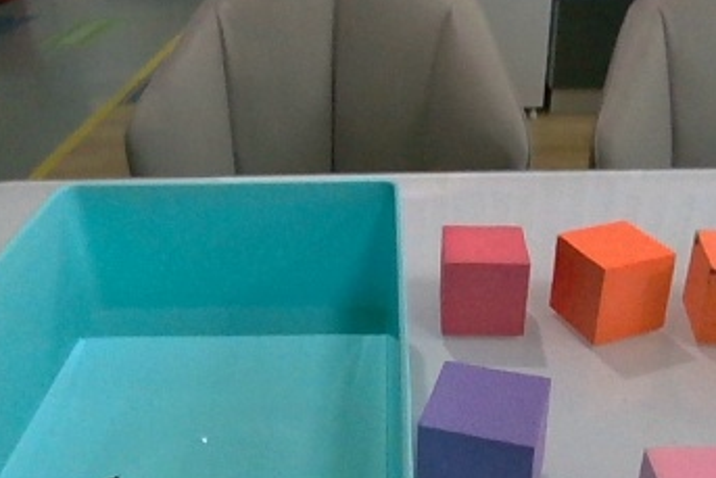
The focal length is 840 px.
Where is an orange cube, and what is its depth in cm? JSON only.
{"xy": [612, 270], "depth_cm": 54.6}
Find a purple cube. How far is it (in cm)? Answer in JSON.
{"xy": [483, 422], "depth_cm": 40.5}
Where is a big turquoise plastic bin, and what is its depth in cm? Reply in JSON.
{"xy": [195, 339], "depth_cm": 58.7}
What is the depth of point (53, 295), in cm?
54.4
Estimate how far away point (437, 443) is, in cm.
40.7
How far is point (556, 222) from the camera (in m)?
0.752
